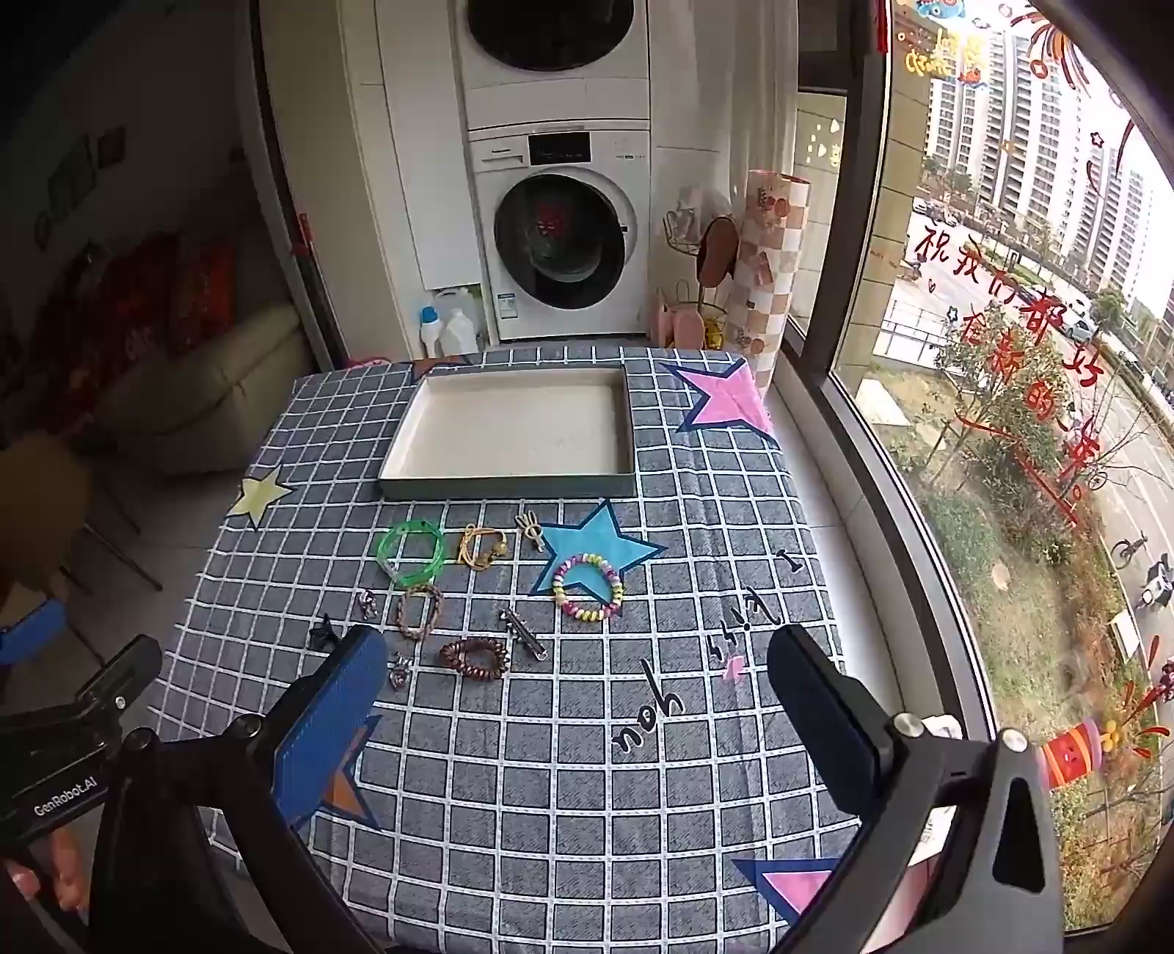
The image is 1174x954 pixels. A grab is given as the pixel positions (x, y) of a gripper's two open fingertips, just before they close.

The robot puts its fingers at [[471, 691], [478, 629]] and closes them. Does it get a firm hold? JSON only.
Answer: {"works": true}

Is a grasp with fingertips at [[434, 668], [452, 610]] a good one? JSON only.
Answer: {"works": false, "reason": "slips"}

